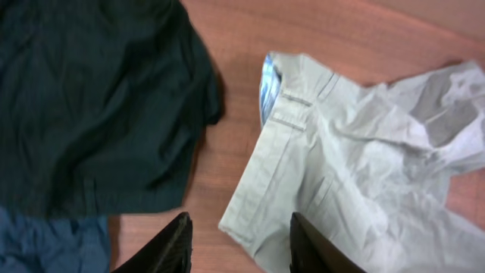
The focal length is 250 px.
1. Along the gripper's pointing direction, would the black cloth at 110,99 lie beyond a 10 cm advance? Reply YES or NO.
YES
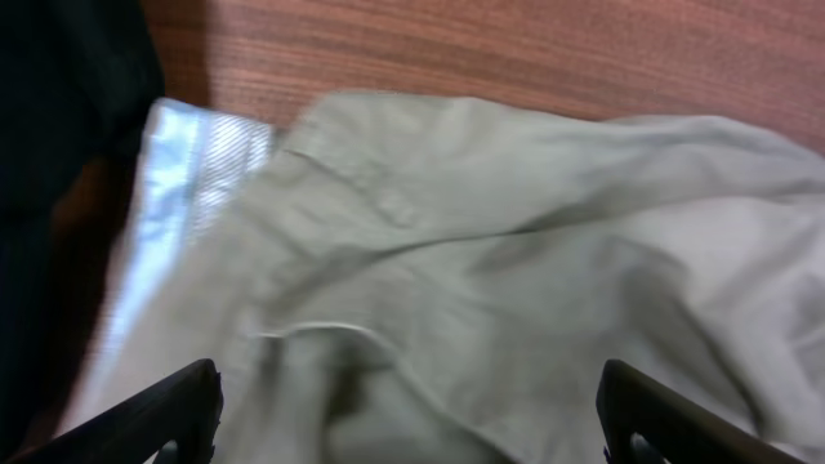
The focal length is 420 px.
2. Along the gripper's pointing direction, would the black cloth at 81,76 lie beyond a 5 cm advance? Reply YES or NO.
YES
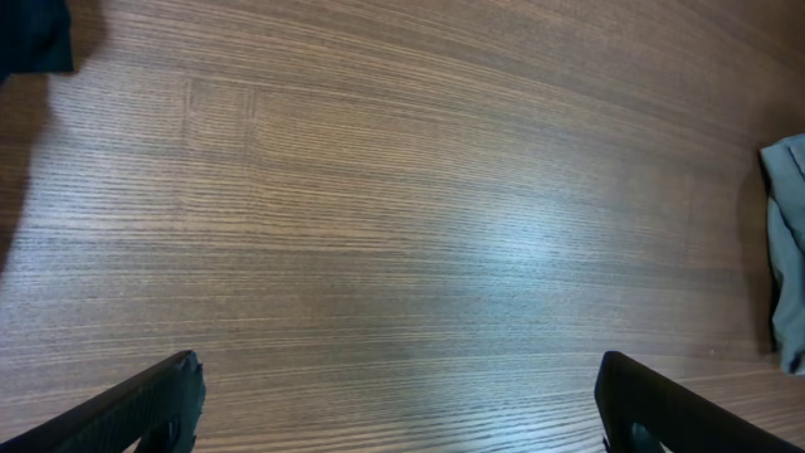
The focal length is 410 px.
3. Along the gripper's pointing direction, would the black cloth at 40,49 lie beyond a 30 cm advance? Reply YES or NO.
NO
